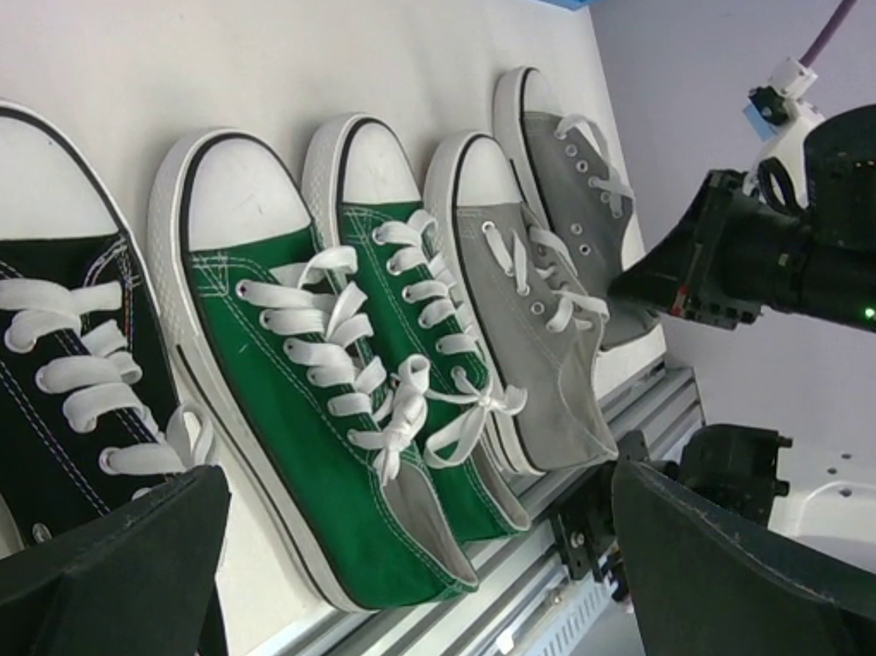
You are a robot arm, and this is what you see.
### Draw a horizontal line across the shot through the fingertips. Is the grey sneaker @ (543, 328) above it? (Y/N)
Y

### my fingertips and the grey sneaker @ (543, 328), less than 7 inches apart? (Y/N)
N

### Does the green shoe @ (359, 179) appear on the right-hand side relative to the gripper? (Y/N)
N

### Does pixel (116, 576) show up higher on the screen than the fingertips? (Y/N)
N

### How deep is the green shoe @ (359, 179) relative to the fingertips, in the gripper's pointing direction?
9.6 inches

